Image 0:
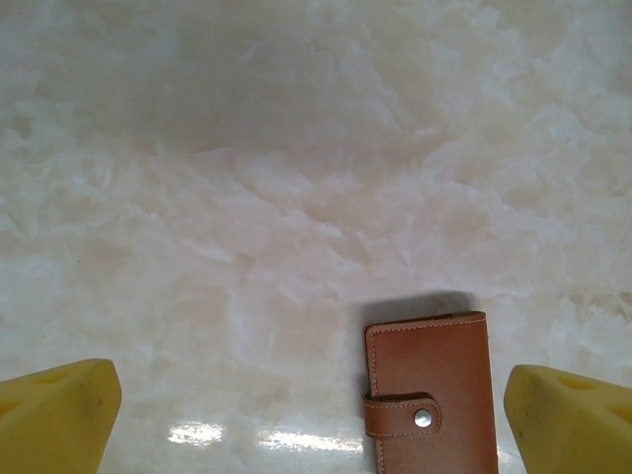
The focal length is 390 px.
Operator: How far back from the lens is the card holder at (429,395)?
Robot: 21.9 cm.
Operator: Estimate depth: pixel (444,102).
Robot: 24.5 cm.
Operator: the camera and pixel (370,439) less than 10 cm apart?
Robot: Nope.
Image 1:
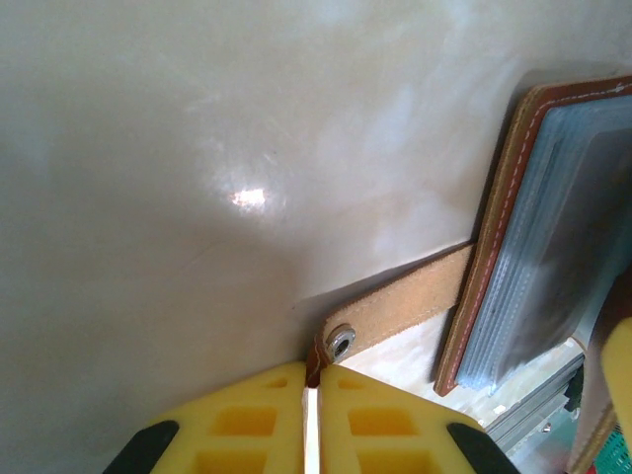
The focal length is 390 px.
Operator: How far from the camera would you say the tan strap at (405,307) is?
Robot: 10.1 cm.
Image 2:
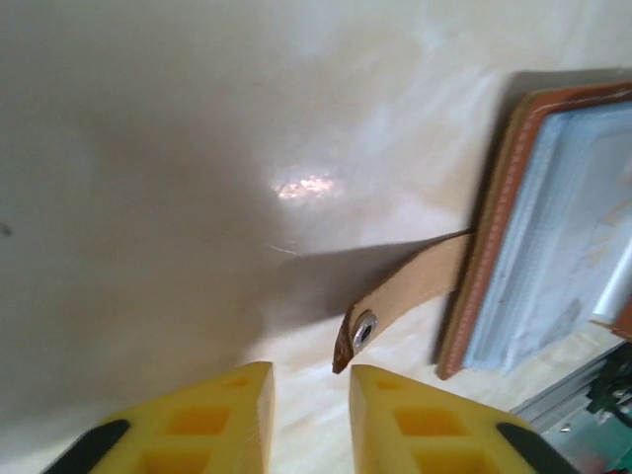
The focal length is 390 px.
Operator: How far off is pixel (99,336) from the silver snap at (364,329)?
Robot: 6.2 cm.
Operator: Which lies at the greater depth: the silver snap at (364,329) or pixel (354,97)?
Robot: The silver snap at (364,329).
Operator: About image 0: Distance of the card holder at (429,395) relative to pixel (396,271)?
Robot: 7.4 cm.
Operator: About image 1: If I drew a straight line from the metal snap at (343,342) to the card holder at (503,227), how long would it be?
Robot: 5.3 cm.
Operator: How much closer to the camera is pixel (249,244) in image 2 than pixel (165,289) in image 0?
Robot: 14.2 cm.
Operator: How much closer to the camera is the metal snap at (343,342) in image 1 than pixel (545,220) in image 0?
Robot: 16.1 cm.
